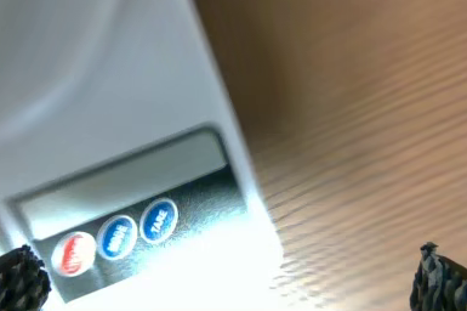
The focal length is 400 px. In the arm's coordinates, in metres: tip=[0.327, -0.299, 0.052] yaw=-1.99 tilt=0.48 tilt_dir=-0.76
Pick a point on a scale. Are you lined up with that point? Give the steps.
Scale: at (41, 131)
Where the gripper would land: (210, 238)
Gap right in the picture ~ -0.052 m
Gap up in the picture ~ 0.036 m
Picture right, in the arm's axes = (cos(yaw), sin(yaw)) = (cos(-1.99), sin(-1.99)) = (-0.407, -0.913)
Picture up, in the arm's axes = (-sin(yaw), cos(yaw)) = (0.913, -0.407)
Move = gap right * picture right + gap up * picture up = -0.052 * (-0.407, -0.913) + 0.036 * (0.913, -0.407) = (0.054, 0.033) m
Goal = tip + move = (0.327, -0.299) + (0.054, 0.033) = (0.381, -0.266) m
Length of the move = sqrt(0.054**2 + 0.033**2) = 0.063 m
Lined up (within 0.02 m)? 0.063 >= 0.02, so no
